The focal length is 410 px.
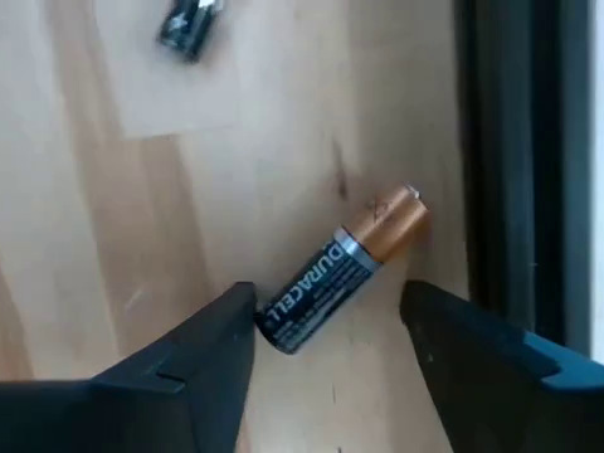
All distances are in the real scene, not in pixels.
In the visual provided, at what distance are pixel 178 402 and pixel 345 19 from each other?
3.32 inches

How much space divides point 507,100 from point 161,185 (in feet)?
0.264

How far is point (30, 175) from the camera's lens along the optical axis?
0.318ft

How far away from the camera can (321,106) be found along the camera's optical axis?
0.096 meters

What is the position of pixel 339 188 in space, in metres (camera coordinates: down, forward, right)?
(-0.009, 0.099, 0.009)

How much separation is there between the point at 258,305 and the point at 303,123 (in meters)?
0.046

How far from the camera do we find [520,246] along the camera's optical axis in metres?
0.092

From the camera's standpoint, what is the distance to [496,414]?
68 millimetres

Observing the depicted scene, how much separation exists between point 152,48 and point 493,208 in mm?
86

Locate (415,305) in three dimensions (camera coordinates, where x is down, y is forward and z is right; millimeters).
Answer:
(19, 99, 27)

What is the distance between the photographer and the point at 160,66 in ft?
0.306

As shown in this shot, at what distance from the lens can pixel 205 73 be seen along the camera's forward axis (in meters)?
0.094

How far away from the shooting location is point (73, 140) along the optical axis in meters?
0.096

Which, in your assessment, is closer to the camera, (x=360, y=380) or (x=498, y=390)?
(x=498, y=390)

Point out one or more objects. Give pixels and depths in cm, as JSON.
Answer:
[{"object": "black frame rail", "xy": [507, 165], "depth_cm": 9.0}, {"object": "black-and-copper battery", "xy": [337, 269], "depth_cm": 9.2}]

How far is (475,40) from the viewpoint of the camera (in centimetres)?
8.8

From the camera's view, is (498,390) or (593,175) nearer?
(498,390)

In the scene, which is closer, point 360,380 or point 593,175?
point 593,175
